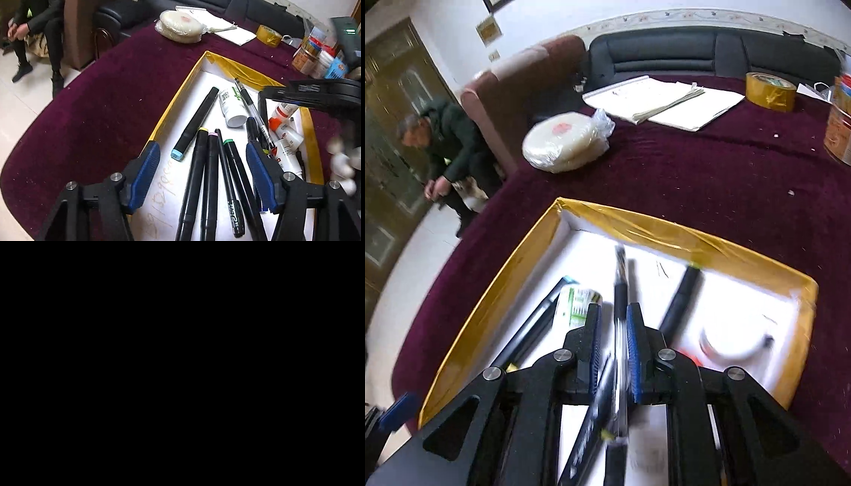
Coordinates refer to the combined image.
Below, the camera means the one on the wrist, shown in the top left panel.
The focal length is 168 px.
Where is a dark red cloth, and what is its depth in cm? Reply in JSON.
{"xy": [102, 95], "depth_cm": 20.5}
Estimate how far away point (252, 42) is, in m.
0.557
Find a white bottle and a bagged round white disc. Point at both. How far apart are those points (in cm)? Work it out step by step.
White bottle: pixel (232, 106), depth: about 23.3 cm
Bagged round white disc: pixel (181, 26), depth: about 34.4 cm
Gap in the image plane: about 19.5 cm
Depth gap = 34.4 - 23.3 = 11.1 cm
Total distance = sqrt(gap in the image plane^2 + depth gap^2) = sqrt(19.5^2 + 11.1^2) = 22.4 cm
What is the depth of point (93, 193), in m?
0.062
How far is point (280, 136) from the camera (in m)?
0.245
